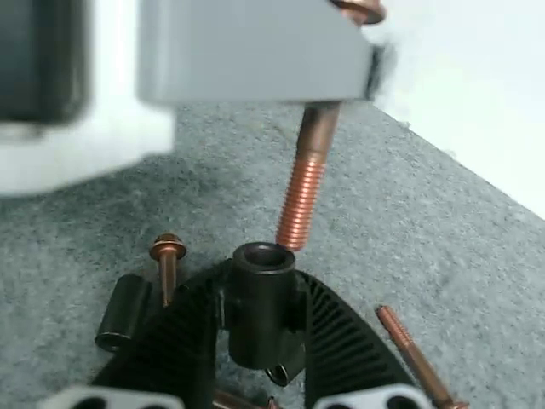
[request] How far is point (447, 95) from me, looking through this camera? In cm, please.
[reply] 42.6 centimeters.
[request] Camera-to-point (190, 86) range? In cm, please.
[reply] 5.3 centimeters.
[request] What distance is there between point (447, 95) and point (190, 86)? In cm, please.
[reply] 43.4 centimeters.
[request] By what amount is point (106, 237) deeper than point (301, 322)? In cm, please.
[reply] 11.6 centimeters.
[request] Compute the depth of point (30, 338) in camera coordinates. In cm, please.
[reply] 17.4 centimeters.
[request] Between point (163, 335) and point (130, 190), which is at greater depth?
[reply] Point (130, 190).
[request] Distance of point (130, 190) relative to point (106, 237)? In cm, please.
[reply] 4.4 centimeters.
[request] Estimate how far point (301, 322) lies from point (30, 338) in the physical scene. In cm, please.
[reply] 13.8 centimeters.
